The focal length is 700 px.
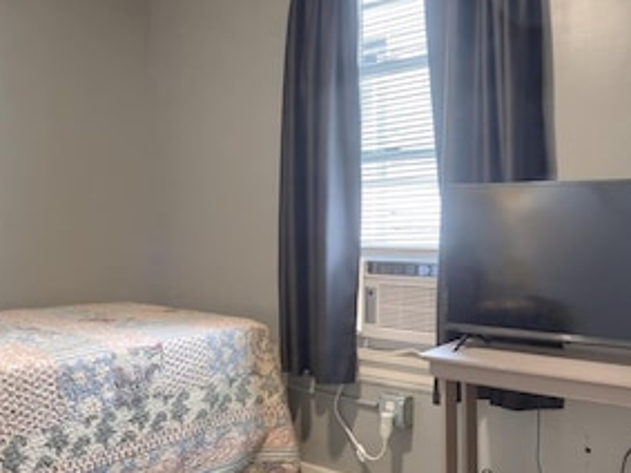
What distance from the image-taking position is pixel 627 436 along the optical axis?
7.31 feet

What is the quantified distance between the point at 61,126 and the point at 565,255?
2337mm

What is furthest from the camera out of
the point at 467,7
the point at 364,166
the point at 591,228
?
the point at 364,166

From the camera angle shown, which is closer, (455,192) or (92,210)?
(455,192)

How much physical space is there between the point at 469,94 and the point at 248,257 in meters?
1.28

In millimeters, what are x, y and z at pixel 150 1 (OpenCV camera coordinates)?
(-866, -1227, 3649)

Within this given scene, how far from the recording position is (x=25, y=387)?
1987 mm

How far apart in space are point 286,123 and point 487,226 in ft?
3.57

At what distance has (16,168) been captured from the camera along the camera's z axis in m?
3.12

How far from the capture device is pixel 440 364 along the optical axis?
212 cm

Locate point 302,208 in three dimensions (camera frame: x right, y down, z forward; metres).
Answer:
(-0.06, -0.12, 2.92)

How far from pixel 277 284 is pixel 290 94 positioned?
82 centimetres

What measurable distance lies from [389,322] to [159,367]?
912 millimetres

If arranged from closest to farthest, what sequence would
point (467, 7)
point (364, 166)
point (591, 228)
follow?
point (591, 228) → point (467, 7) → point (364, 166)

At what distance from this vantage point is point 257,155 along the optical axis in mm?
3202

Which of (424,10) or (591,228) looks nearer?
(591,228)

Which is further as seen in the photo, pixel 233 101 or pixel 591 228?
pixel 233 101

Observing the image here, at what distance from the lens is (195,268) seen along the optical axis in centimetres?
345

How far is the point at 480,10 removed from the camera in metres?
2.40

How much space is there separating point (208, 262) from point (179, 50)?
108 centimetres

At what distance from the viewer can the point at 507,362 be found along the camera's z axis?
6.68ft

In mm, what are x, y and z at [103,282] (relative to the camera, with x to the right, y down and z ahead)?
(-1054, 226, 3444)

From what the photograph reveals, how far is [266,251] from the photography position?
10.4 feet
